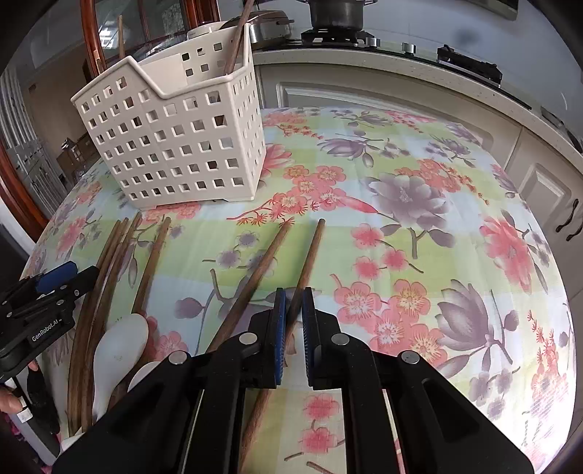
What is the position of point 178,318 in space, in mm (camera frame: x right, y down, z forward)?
(-76, 51, 130)

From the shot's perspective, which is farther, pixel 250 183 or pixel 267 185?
pixel 267 185

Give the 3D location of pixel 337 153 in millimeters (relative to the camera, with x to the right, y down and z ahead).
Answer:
(49, -96, 231)

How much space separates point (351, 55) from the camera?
37.1 centimetres

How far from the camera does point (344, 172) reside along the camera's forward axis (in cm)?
20.9

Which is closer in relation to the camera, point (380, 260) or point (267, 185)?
point (380, 260)

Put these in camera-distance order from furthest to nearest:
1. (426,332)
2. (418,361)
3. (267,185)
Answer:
(267,185) → (426,332) → (418,361)

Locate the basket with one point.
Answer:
(175, 145)

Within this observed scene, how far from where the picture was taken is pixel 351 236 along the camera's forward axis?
6.29 inches

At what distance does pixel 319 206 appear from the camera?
0.181 meters

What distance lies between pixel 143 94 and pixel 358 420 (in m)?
0.201

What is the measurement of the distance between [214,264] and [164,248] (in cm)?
5.5

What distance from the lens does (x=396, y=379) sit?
60 millimetres

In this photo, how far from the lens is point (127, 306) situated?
136mm

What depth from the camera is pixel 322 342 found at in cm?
7.9

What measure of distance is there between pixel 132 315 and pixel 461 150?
415mm

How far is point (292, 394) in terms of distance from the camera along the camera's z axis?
99 mm

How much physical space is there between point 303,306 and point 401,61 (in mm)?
518

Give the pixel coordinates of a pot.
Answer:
(335, 14)
